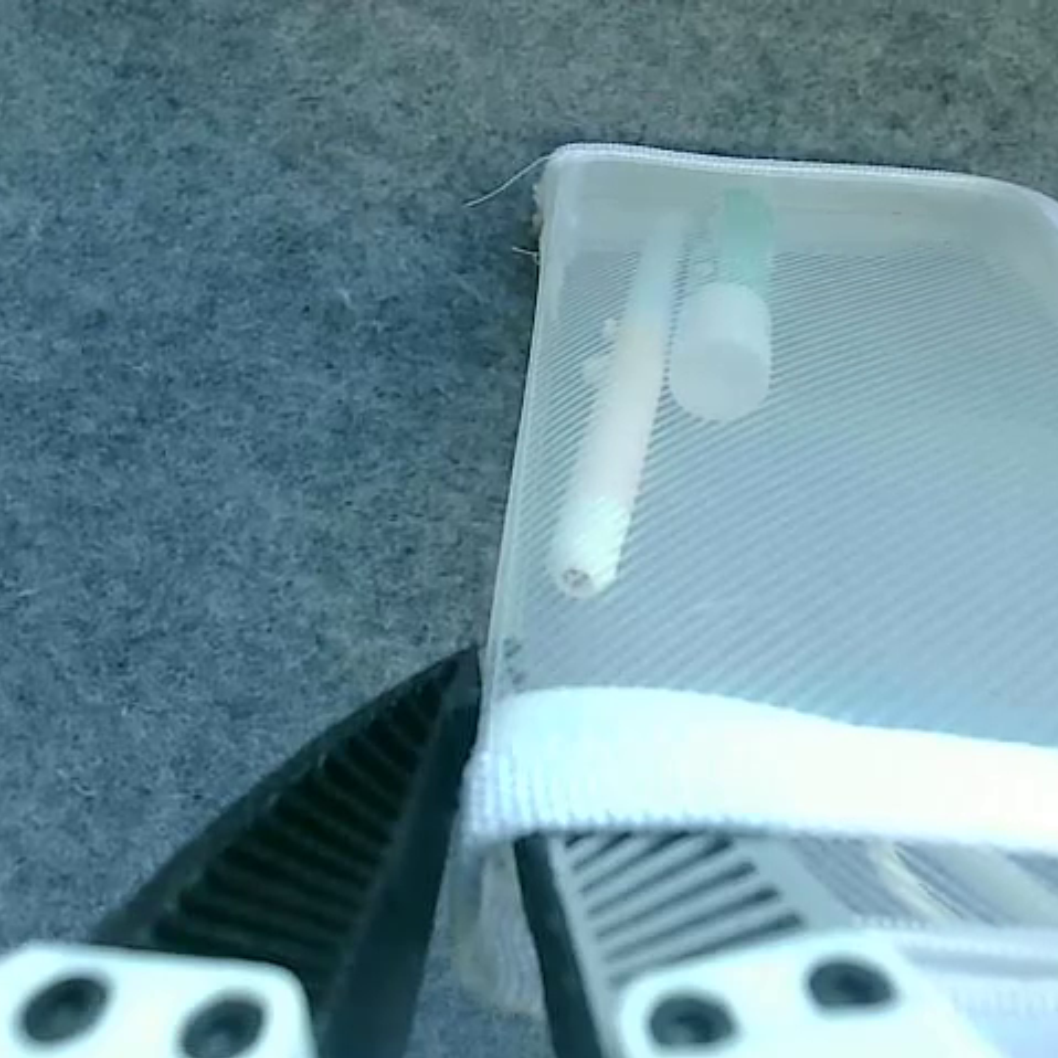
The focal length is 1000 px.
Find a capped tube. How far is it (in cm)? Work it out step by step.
Pixel: (716, 332)
Edge pixels: (683, 307), (767, 307)
Size in pixels = 767 - 683 = 84 px
Real size ≈ 2.2 cm
Depth = focal length * real size / size in pixels = 1000 * 2.2 / 84 = 26.2 cm
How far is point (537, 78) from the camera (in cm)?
32.9
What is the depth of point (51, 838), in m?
0.271
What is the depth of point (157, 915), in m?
0.083
